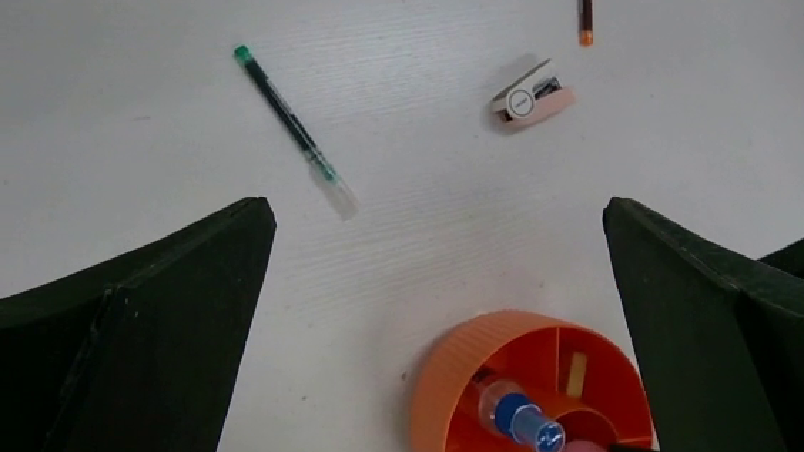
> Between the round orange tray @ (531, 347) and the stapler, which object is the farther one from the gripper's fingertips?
stapler
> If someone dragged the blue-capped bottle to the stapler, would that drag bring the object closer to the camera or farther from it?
farther
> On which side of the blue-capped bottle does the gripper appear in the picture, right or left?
left
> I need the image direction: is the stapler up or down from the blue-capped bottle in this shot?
up
